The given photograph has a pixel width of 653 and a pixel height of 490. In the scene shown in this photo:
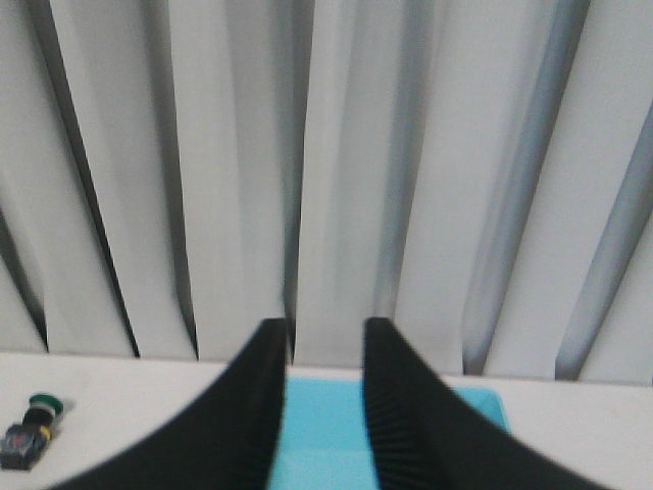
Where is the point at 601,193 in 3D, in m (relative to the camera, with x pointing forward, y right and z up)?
(0.479, 0.263, 0.038)

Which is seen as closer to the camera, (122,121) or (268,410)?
(268,410)

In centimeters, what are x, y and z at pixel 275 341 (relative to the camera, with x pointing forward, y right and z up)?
(9.9, -0.9, -2.1)

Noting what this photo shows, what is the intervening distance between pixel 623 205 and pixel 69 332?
2.165 feet

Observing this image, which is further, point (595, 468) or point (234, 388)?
point (595, 468)

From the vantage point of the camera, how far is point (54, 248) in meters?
0.560

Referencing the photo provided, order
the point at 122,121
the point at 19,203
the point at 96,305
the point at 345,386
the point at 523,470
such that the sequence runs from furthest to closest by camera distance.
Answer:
1. the point at 96,305
2. the point at 19,203
3. the point at 122,121
4. the point at 345,386
5. the point at 523,470

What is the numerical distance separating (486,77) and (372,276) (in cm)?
24.7

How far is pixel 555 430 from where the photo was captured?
0.573m

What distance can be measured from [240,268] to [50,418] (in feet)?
0.875

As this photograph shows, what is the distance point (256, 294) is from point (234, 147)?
184mm

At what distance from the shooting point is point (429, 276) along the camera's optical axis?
0.543 meters

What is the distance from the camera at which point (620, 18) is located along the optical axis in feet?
1.319

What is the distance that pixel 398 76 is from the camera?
46.2 centimetres

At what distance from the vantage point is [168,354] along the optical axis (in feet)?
2.164

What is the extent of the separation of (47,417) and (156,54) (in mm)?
407

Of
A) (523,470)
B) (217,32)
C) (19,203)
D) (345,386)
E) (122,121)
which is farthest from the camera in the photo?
(19,203)

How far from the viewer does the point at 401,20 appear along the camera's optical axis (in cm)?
43.9

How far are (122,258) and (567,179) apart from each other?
1.525 feet

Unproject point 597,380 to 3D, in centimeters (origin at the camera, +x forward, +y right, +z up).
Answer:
(62.8, 34.0, -18.2)

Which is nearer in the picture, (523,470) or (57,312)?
(523,470)

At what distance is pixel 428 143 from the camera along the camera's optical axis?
1.551 ft

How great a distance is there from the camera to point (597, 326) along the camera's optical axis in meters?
0.599
